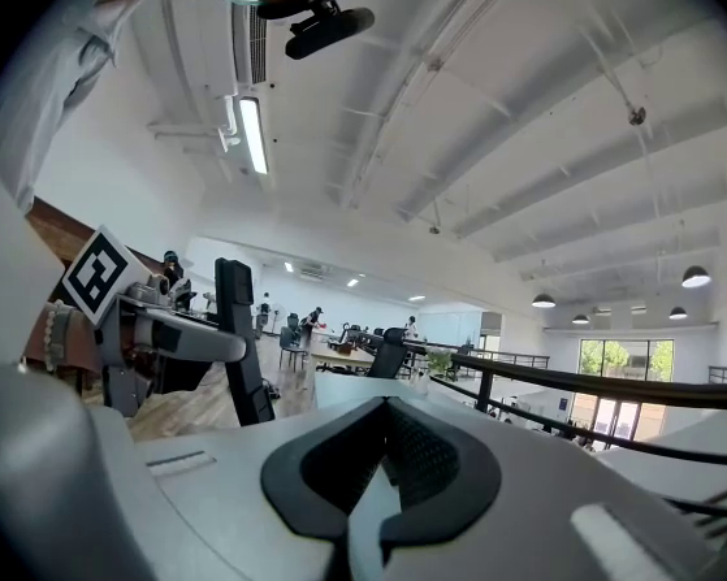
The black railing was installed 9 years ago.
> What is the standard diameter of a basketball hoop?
18 inches (about 46 cm)
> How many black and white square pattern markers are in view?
Just one.
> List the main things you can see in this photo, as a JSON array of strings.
["black gripper fingers", "black and white square marker", "beaded bracelet", "black railing", "office chair", "desk", "green plant", "pendant lamps", "ceiling light", "window", "people", "wooden floor"]
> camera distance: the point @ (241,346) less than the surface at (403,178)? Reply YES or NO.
YES
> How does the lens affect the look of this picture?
The wide-angle lens bends straight lines and leaves the corners dark.
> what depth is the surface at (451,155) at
roughly 2.51 meters
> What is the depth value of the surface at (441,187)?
roughly 3.08 meters
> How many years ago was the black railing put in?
The black railing was put in 9 years ago.
